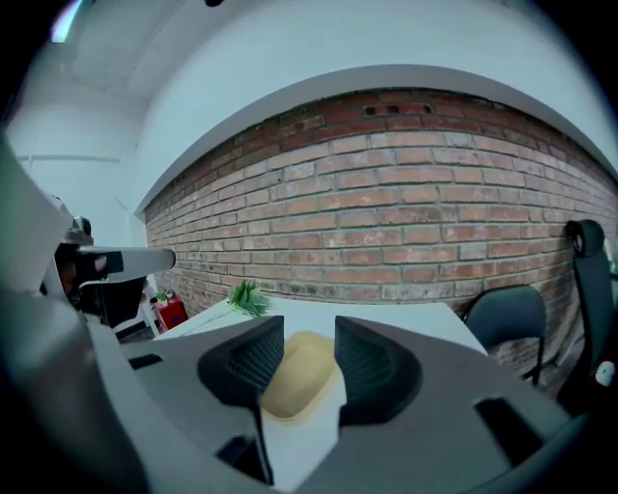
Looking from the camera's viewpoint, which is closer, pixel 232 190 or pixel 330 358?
pixel 330 358

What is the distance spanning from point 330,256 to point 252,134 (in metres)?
0.573

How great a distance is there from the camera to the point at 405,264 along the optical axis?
0.376m

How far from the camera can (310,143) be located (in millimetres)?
421

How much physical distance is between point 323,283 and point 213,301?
67.5 cm

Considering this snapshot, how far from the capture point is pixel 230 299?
41.6 centimetres

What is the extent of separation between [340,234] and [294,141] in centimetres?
35.6

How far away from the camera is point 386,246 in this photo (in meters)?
0.389

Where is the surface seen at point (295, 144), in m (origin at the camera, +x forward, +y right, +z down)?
(0.438, -0.045, -0.344)

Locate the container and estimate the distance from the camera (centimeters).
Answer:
(300, 373), 20.7 centimeters

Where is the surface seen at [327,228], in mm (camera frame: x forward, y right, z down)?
(442, 58, -51)

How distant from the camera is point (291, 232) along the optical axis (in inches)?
19.36

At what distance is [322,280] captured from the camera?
1.548 ft

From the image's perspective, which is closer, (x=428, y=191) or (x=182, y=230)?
(x=428, y=191)

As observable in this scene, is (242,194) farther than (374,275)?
Yes

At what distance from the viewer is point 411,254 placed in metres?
0.365

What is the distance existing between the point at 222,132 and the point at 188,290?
1.007 metres

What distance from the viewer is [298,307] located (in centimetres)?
45.9
